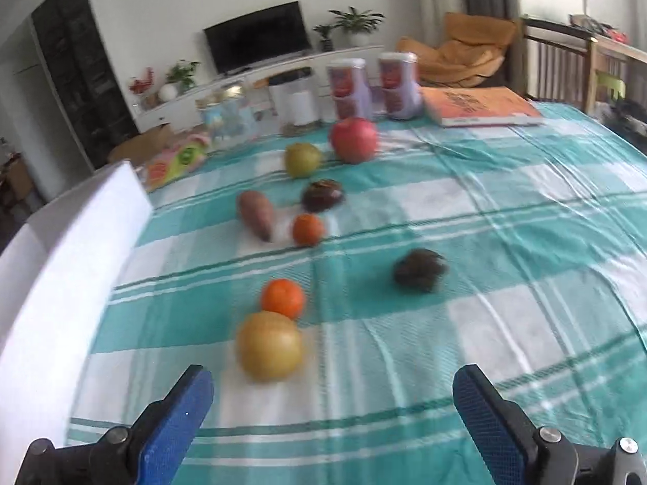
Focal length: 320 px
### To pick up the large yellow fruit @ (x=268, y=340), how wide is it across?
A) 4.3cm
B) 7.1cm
A

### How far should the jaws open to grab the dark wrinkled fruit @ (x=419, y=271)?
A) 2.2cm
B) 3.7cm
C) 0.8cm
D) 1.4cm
B

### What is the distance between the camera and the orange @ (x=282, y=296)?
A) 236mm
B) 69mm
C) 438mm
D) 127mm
A

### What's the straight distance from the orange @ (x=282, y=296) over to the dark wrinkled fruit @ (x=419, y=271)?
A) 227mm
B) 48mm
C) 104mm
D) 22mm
C

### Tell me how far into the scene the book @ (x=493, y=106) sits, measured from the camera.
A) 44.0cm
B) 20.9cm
A

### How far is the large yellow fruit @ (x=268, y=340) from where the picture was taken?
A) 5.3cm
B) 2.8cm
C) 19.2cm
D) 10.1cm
C

